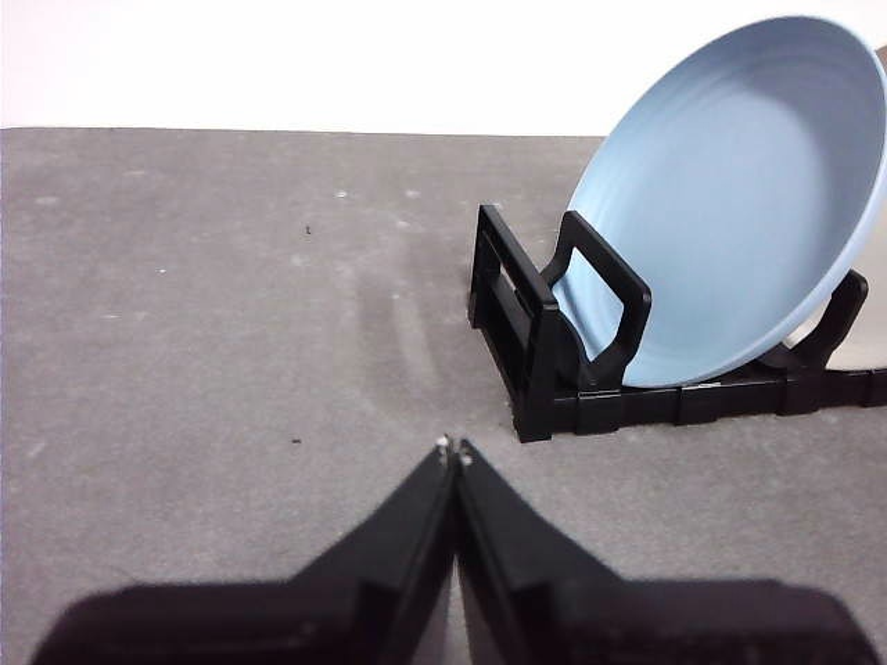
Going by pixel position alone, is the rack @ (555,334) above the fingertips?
Yes.
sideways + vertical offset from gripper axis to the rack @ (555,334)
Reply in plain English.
Go 4.6 centimetres right and 2.8 centimetres down.
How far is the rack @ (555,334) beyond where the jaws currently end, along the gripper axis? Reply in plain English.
The rack @ (555,334): 15.1 centimetres.
